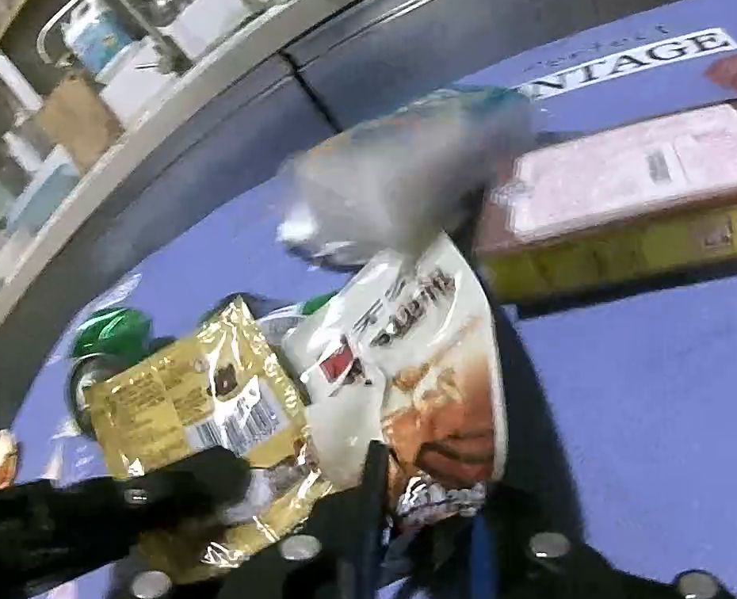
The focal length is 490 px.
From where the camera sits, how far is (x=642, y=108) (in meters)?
0.187

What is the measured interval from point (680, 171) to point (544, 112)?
0.422ft

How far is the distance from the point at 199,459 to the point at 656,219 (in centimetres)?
17.2

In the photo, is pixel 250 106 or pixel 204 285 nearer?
pixel 204 285

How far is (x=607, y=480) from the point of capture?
106 mm

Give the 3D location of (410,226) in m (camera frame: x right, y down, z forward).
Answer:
(0.016, -0.029, 0.191)

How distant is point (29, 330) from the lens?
0.851m

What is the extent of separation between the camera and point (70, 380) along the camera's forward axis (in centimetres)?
26.1

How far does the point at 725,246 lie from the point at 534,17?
0.494 m

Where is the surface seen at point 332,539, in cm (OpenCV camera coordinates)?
(-0.7, 4.3, 8.1)

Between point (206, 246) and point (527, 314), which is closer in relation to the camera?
point (527, 314)

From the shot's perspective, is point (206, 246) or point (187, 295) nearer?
point (187, 295)

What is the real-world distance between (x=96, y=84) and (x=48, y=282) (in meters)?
0.580

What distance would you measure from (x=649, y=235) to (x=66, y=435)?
468mm

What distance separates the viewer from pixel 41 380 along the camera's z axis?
24.02 inches

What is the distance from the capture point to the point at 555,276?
14.8 centimetres

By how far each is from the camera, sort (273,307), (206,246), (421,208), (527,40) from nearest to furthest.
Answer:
(421,208), (273,307), (206,246), (527,40)

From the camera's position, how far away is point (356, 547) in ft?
0.257

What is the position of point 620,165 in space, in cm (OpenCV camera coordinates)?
(8.0, -4.5, 13.8)

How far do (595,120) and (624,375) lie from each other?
140mm

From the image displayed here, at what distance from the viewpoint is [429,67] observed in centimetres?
54.0

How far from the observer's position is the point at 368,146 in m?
0.197

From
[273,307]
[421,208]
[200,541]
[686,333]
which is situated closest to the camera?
[686,333]
